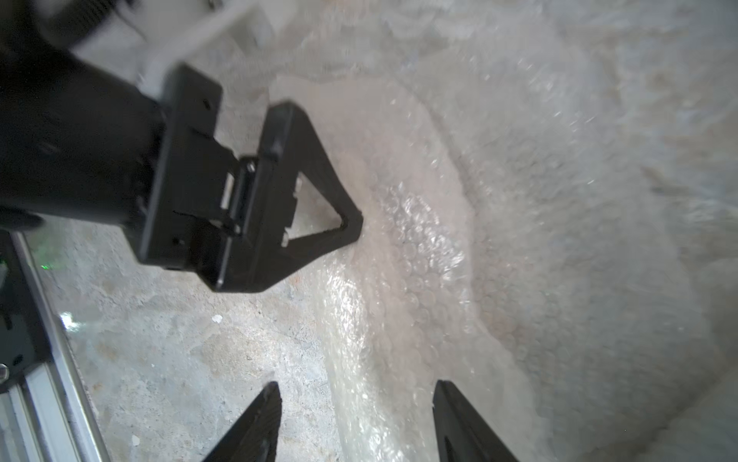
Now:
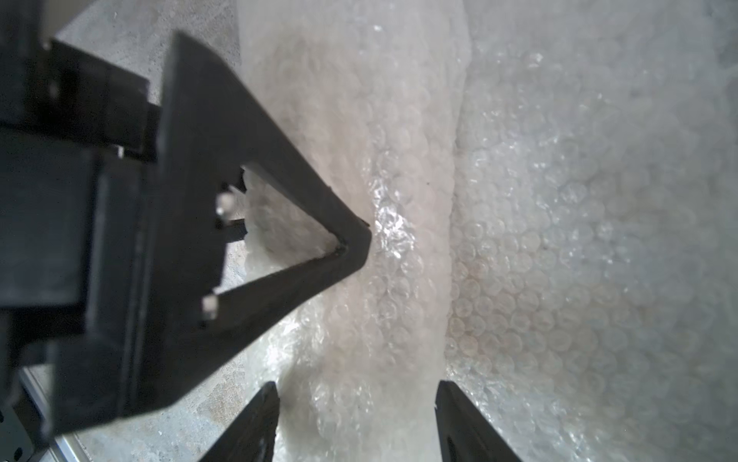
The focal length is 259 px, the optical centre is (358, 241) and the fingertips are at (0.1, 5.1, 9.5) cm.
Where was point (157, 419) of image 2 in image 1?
[153, 354]
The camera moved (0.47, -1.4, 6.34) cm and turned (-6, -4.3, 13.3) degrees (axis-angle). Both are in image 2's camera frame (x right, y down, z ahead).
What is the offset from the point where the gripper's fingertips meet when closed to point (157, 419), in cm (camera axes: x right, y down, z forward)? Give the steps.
Same point in image 1: (153, 354)
Lens distortion: small
With the camera's turn undone = (153, 354) rotated by (6, 4.3, -13.3) degrees = (216, 356)
Disparity in y = 356 − 419 = -63 px
Pixels from centre = 356 − 241 = 115 px
Depth = (focal length × move down − pixels from centre × move ahead) / disparity = (259 × (-1.4) − 115 × 6.34) / (-63) = (-362.6 − 729.1) / (-63) = -1091.7 / (-63) = 17.3 cm
Right of the camera ≈ -13.5 cm
Down from the camera ≈ 11.1 cm
From the fingertips = (right, down, depth) − fingertips = (-13.5, 11.1, 17.3) − (0.1, 5.1, 9.5) = (-13.6, 6.0, 7.8) cm
If I closed now, would that point be between the fingertips? no
